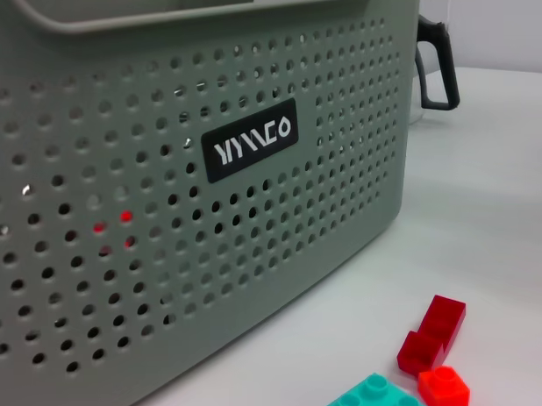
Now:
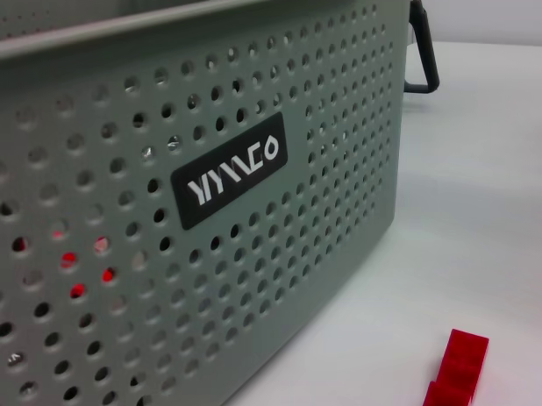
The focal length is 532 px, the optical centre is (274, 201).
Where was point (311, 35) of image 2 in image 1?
[323, 38]
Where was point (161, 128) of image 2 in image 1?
[196, 99]
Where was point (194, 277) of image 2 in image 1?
[215, 223]
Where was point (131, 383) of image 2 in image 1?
[161, 301]
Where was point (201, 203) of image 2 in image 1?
[223, 163]
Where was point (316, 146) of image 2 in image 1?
[324, 132]
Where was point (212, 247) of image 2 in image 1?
[231, 202]
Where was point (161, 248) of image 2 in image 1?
[190, 195]
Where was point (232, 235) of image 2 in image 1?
[248, 195]
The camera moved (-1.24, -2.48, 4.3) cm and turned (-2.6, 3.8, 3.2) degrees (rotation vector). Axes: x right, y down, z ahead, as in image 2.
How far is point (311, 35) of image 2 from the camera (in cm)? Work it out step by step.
Match in image 1: (323, 38)
Lens distortion: small
Without the rotation = (323, 38) rotated by (2.6, -3.8, -3.2) degrees = (278, 10)
Disparity in x = 278 - 311 = -33 px
Pixels from centre = 278 - 274 = 4 px
Depth = (focal length * move right - pixels from centre * move ahead) / disparity = (532 * (-1.24) - 4 * 4.3) / (-33) = (-659.68 - 17.2) / (-33) = -676.88 / (-33) = 20.5 cm
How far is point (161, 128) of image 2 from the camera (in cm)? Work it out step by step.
Match in image 1: (196, 99)
Lens distortion: small
Without the rotation = (196, 99) rotated by (2.6, -3.8, -3.2) degrees = (152, 78)
Disparity in y = 78 - 128 = -50 px
Pixels from centre = 78 - 201 = -123 px
Depth = (focal length * move down - pixels from centre * move ahead) / disparity = (532 * (-2.48) - (-123) * 4.3) / (-50) = (-1319.36 - (-528.9)) / (-50) = -790.46 / (-50) = 15.8 cm
